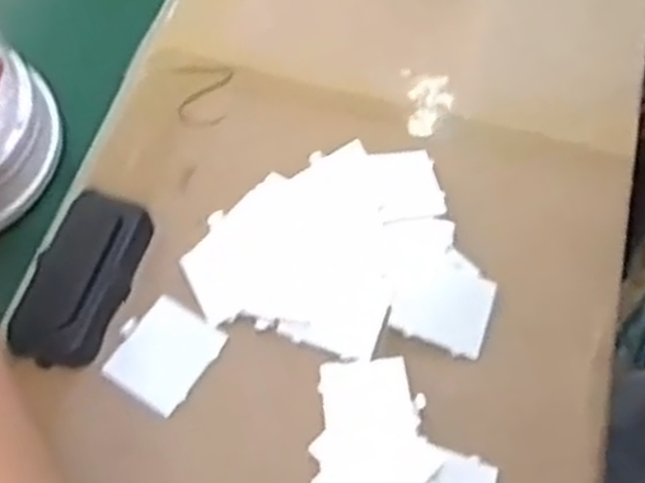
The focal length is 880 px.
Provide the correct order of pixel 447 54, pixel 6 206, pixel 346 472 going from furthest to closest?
pixel 447 54 > pixel 6 206 > pixel 346 472

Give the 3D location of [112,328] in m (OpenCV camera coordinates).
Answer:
(-0.118, 0.049, 0.495)

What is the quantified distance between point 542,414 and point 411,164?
17.2cm

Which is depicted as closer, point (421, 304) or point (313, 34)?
point (421, 304)

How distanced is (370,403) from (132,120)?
9.71 inches

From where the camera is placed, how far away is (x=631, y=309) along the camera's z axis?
2.888 ft

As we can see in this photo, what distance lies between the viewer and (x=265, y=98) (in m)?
0.58

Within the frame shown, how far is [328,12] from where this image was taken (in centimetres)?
67.5

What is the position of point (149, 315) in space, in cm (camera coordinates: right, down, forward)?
(-9.9, 4.2, 50.2)

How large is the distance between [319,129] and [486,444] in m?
0.22

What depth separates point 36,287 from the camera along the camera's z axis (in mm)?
488

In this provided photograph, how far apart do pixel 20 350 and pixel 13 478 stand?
0.10m

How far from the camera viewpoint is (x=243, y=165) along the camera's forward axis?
55.6cm

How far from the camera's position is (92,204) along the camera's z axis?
1.699 feet

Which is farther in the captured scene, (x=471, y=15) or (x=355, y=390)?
(x=471, y=15)

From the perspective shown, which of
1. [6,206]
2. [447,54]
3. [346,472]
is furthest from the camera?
[447,54]

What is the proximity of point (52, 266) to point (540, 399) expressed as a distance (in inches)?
11.10

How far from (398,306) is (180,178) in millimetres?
162

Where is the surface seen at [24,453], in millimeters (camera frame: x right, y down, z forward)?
(-139, 99, 410)

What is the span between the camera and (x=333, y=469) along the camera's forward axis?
46.0 centimetres

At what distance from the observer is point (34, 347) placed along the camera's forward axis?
0.48 m

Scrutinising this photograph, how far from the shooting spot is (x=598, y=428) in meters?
0.49

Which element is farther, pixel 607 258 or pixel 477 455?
pixel 607 258
